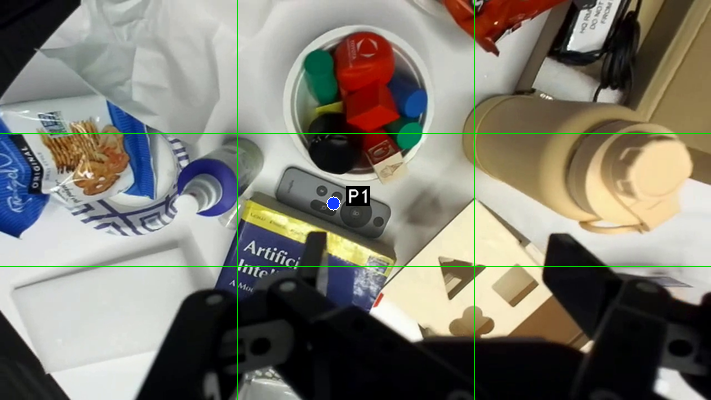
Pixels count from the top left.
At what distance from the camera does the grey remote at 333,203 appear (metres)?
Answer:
~0.497 metres
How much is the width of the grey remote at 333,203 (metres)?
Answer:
~0.046 metres
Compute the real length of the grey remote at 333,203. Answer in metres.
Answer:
~0.140 metres
